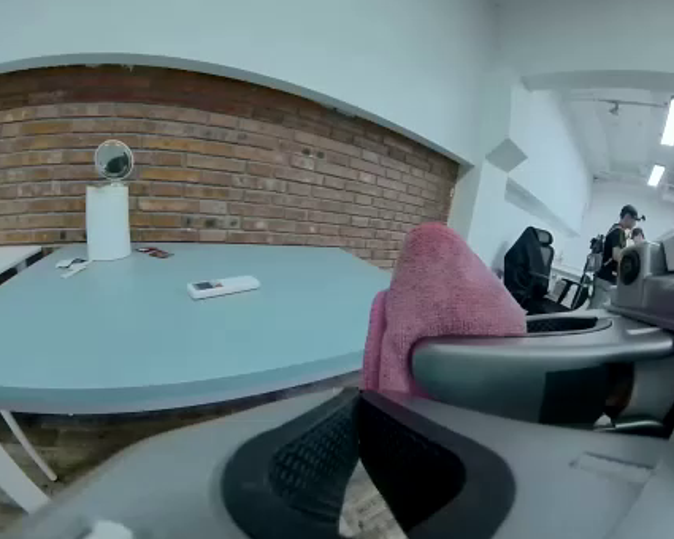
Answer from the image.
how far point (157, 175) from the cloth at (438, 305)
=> About 102.7 cm.
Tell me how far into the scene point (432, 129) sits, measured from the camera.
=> 110.4 cm from the camera.
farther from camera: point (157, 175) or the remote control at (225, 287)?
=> Farther: point (157, 175)
